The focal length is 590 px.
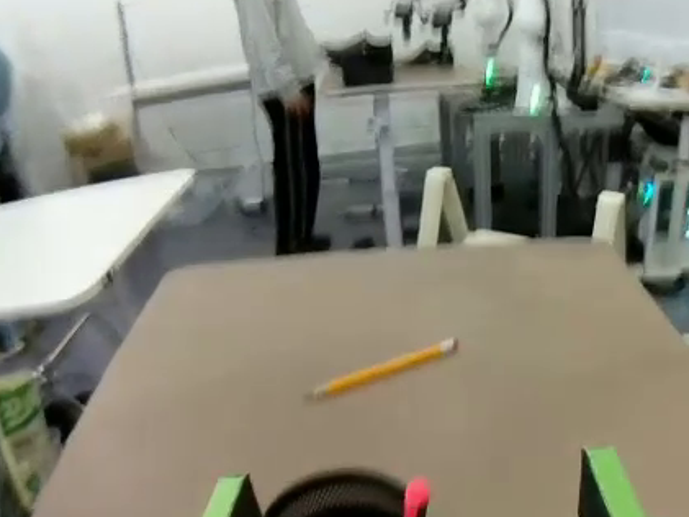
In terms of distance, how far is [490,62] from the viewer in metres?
2.970

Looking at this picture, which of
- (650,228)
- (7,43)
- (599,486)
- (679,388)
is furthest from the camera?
(7,43)

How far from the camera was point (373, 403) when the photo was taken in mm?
505

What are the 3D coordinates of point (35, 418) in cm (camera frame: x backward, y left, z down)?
(-160.7, 96.0, 46.2)

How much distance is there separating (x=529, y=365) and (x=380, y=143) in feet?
6.334

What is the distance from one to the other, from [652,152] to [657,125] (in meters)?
0.312

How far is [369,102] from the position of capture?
4014mm

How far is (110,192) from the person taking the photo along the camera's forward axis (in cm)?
123.5

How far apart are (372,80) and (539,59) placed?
662mm

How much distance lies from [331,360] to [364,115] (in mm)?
3656

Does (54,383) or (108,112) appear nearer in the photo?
(54,383)

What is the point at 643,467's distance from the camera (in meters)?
0.389

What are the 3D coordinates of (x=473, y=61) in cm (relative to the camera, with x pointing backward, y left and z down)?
(-307.1, -68.2, -108.7)

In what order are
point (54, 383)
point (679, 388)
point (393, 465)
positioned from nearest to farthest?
point (393, 465) → point (679, 388) → point (54, 383)

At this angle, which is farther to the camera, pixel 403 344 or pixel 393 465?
pixel 403 344

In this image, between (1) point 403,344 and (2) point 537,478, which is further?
(1) point 403,344

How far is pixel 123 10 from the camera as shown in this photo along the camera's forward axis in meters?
3.660

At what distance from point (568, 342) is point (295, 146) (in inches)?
86.37

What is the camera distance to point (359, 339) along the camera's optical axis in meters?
0.601

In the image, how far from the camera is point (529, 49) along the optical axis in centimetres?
215.3

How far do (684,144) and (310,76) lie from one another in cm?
165.9

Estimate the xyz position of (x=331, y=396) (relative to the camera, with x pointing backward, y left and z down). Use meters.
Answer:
(-0.522, 0.013, 0.123)

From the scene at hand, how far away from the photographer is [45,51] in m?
3.795
